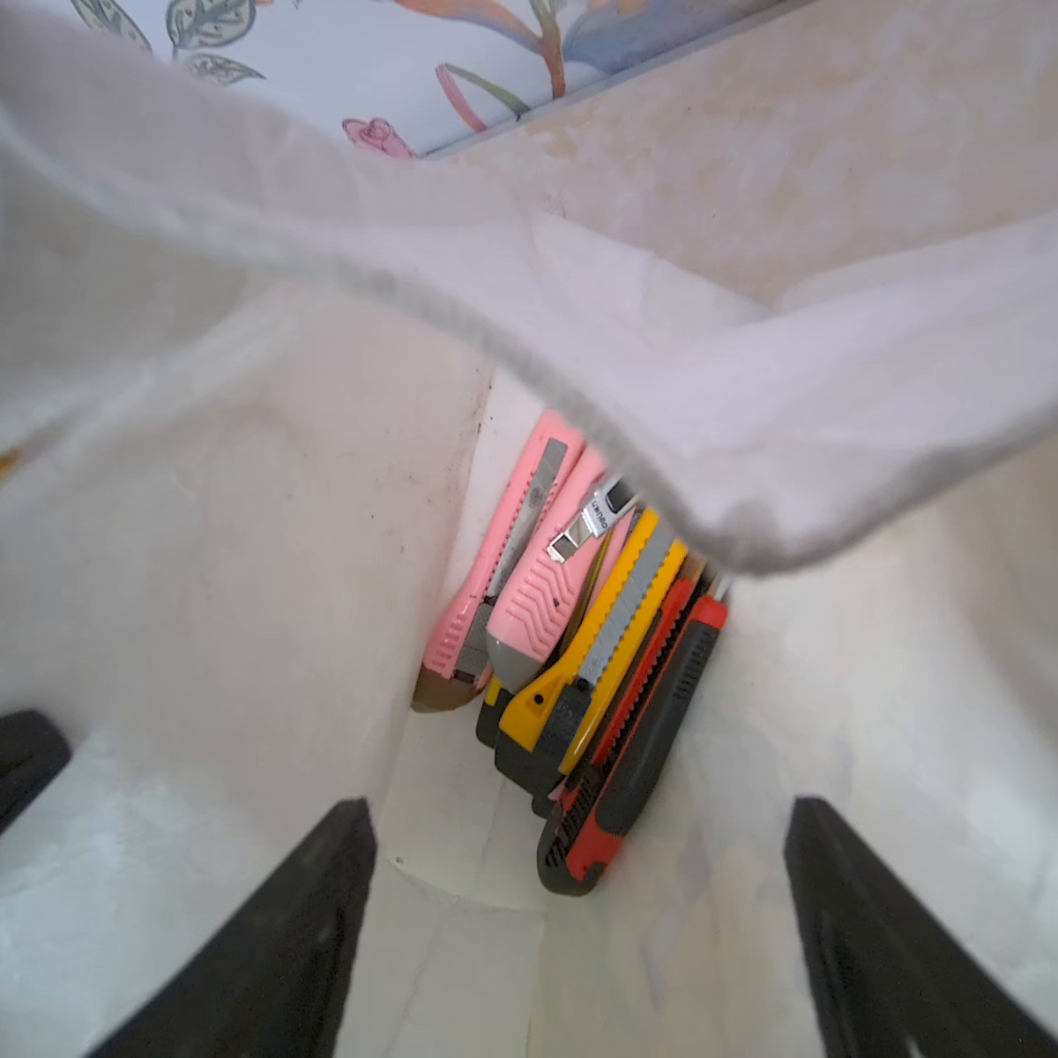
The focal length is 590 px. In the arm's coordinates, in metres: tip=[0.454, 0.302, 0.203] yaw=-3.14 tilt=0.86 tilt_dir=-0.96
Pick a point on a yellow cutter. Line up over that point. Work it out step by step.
Yellow cutter: pixel (605, 624)
Where the gripper would land: (820, 724)
Error right in the image ≈ -0.073 m
Error up in the image ≈ 0.036 m
Image right, in the arm's axes = (cos(yaw), sin(yaw)) = (cos(-3.14), sin(-3.14)) = (-1.000, -0.002)
Image up, in the arm's axes = (-sin(yaw), cos(yaw)) = (0.002, -1.000)
Move = error right × image right + error up × image up = -0.073 × (-1.000, -0.002) + 0.036 × (0.002, -1.000) = (0.073, -0.036) m
New position = tip + move = (0.454, 0.302) + (0.073, -0.036) = (0.527, 0.266) m
Length of the move = √(0.073² + (-0.036)²) = 0.081 m
Lined up already (within 0.02 m)? 0.081 ≥ 0.02, so no
